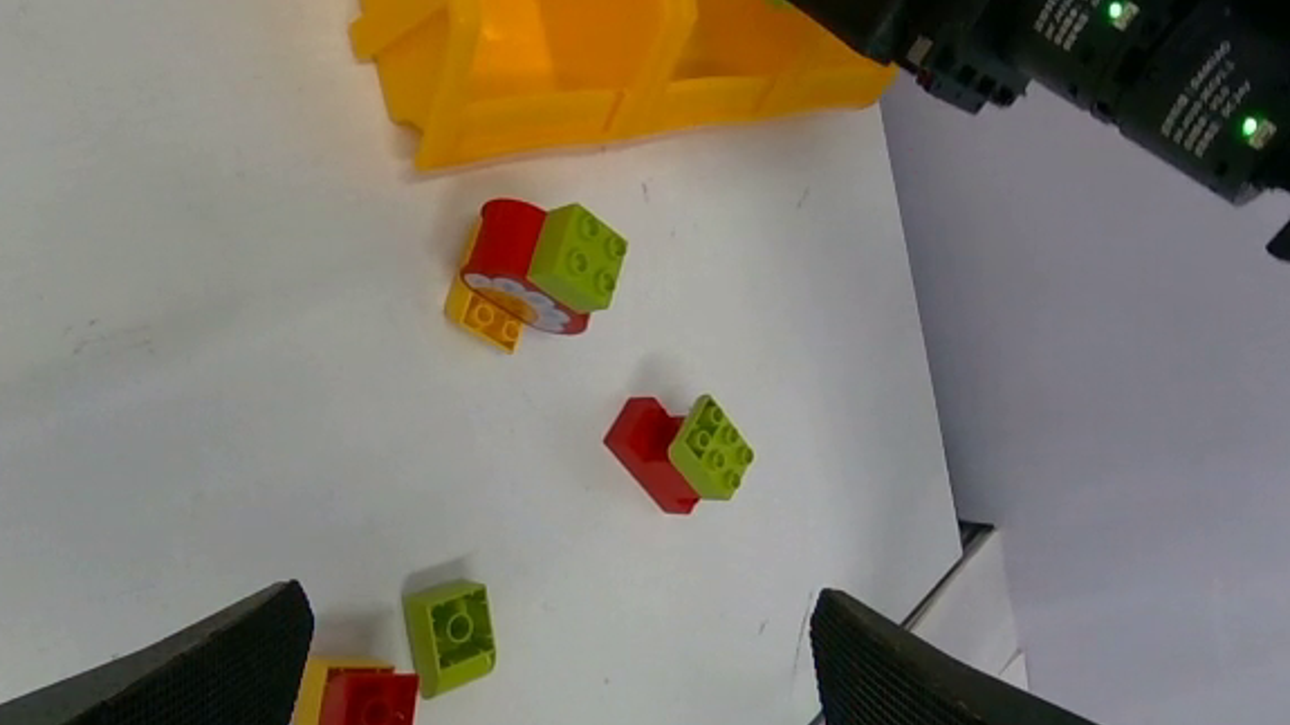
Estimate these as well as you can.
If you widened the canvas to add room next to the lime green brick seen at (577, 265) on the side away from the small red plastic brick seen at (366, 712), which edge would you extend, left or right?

right

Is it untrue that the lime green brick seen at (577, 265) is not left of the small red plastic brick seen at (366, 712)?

no

